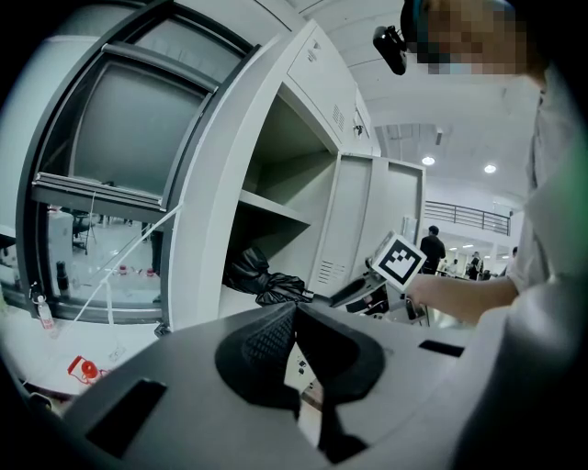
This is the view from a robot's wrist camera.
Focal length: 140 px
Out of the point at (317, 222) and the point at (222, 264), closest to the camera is the point at (222, 264).
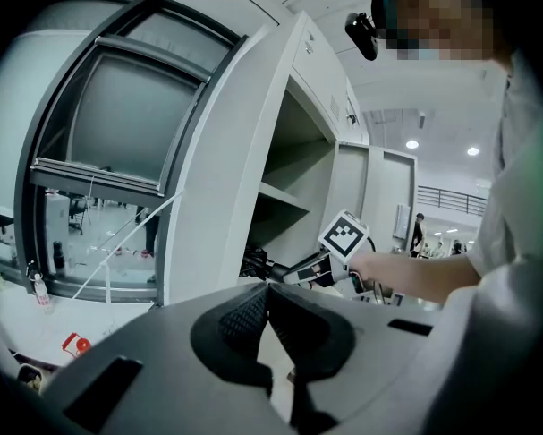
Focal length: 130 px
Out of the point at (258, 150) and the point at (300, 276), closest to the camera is the point at (258, 150).
